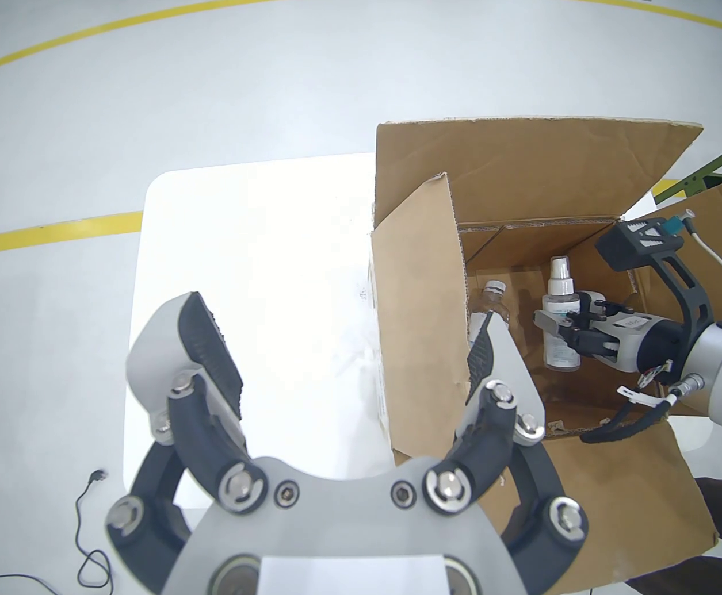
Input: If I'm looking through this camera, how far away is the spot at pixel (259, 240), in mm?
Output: 481
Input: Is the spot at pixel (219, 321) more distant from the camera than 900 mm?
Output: no
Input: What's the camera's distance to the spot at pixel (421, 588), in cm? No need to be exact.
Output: 5
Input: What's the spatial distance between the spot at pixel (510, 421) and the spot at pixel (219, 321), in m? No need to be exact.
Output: 0.46
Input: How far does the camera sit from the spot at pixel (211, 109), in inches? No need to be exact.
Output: 50
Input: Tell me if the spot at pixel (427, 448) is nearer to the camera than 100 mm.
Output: no
